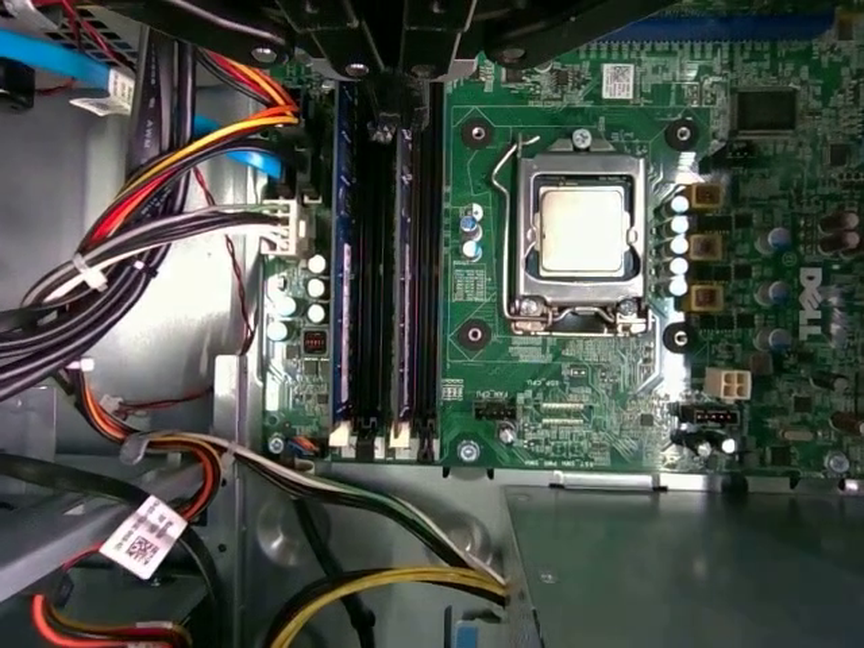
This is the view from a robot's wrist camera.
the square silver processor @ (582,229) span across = 1.2 inches
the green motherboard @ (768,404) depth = 7.6 inches
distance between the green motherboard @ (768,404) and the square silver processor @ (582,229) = 3.7 inches
